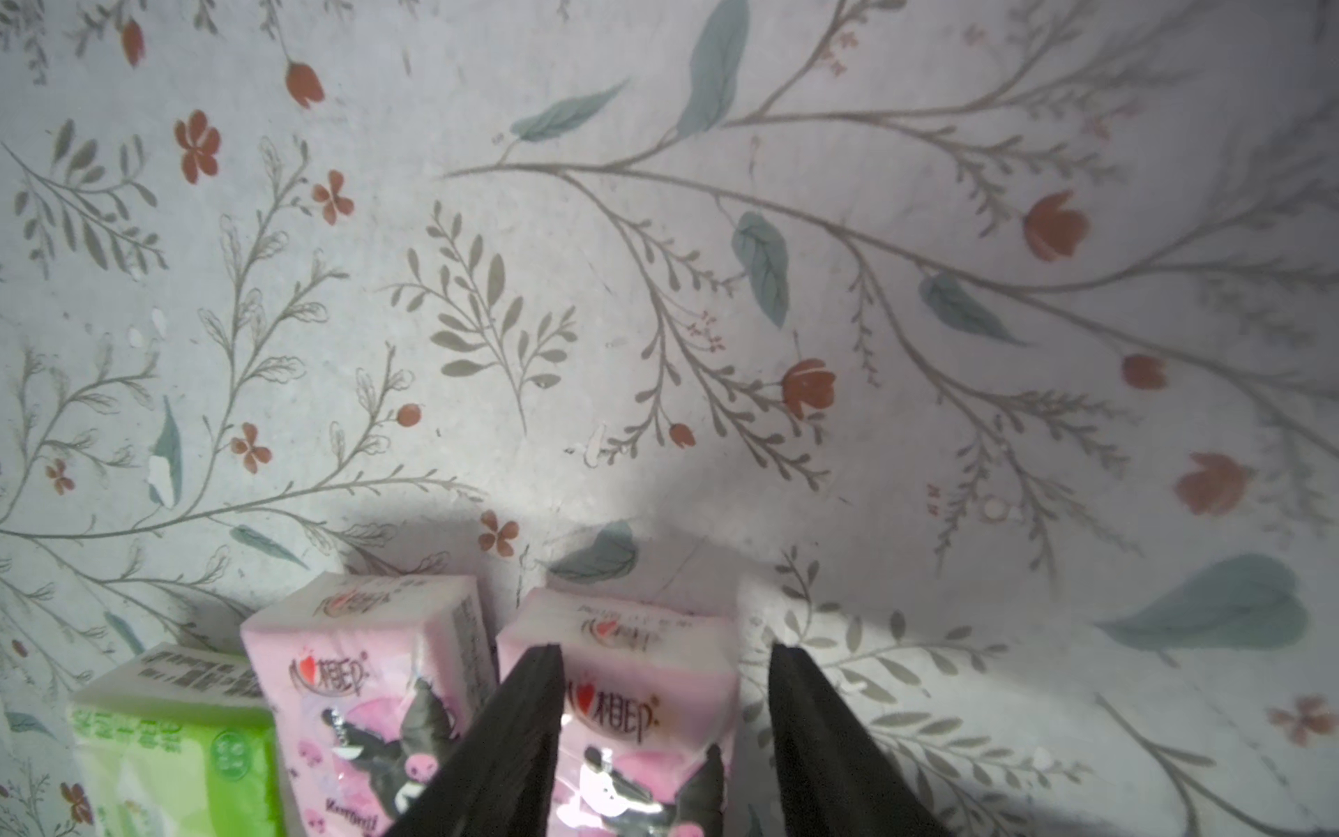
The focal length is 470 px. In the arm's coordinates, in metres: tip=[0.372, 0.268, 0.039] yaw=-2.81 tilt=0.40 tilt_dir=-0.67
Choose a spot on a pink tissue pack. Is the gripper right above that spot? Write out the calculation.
Pink tissue pack: at (369, 652)
Where the gripper would land: (666, 677)
Error right in the picture ≈ -0.067 m
Error up in the picture ≈ -0.002 m
Picture right, in the arm's axes = (cos(yaw), sin(yaw)) = (cos(-2.81), sin(-2.81)) = (-0.946, -0.326)
Picture up, in the arm's axes = (-sin(yaw), cos(yaw)) = (0.326, -0.946)
Move = error right · picture right + error up · picture up = -0.067 · (-0.946, -0.326) + (-0.002) · (0.326, -0.946) = (0.063, 0.024) m
New position = tip + move = (0.372, 0.268) + (0.063, 0.024) = (0.435, 0.292) m
Length of the move = √(0.063² + 0.024²) = 0.067 m
Lined up (within 0.02 m)? 0.067 ≥ 0.02, so no
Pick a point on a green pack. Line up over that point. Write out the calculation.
Green pack: at (169, 722)
Where the gripper would land: (666, 677)
Error right in the picture ≈ -0.137 m
Error up in the picture ≈ -0.033 m
Picture right, in the arm's axes = (cos(yaw), sin(yaw)) = (cos(-2.81), sin(-2.81)) = (-0.946, -0.326)
Picture up, in the arm's axes = (-sin(yaw), cos(yaw)) = (0.326, -0.946)
Move = error right · picture right + error up · picture up = -0.137 · (-0.946, -0.326) + (-0.033) · (0.326, -0.946) = (0.119, 0.076) m
New position = tip + move = (0.372, 0.268) + (0.119, 0.076) = (0.491, 0.344) m
Length of the move = √(0.119² + 0.076²) = 0.141 m
Lined up before the move (within 0.02 m)? 0.141 ≥ 0.02, so no
